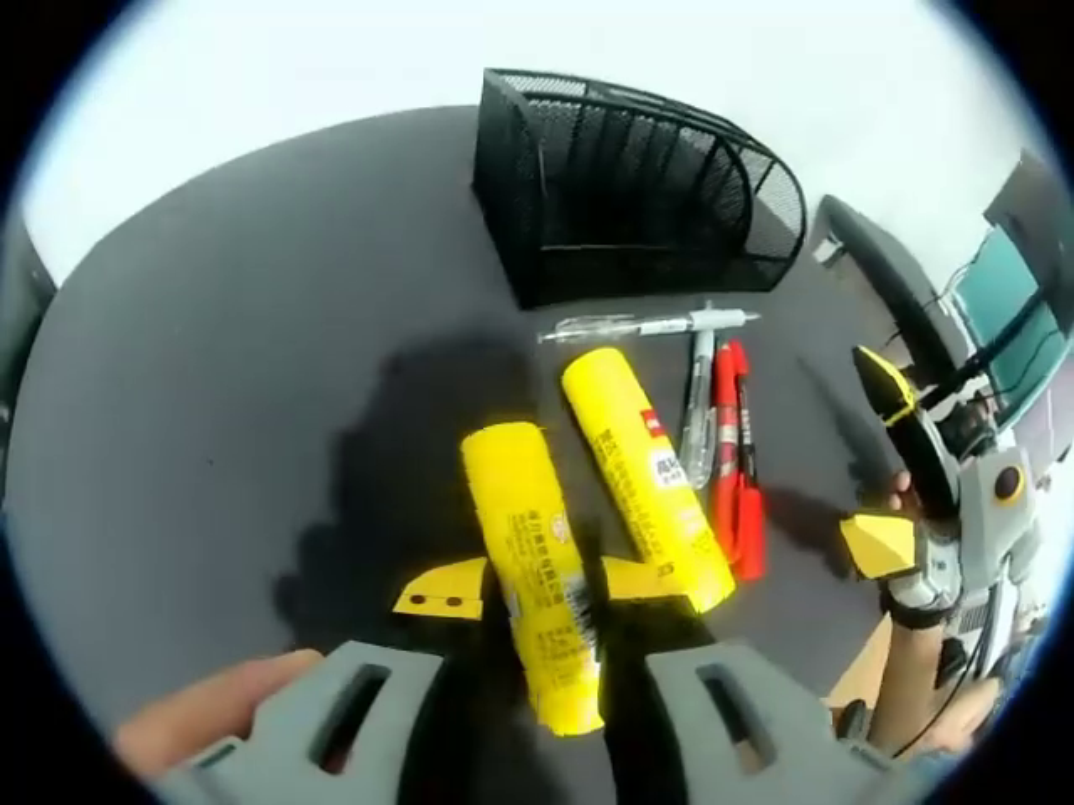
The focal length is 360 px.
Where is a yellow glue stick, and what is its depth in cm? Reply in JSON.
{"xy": [655, 495], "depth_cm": 12.0}
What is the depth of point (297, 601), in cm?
9.7
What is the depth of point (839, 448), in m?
0.183
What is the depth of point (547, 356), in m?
0.170
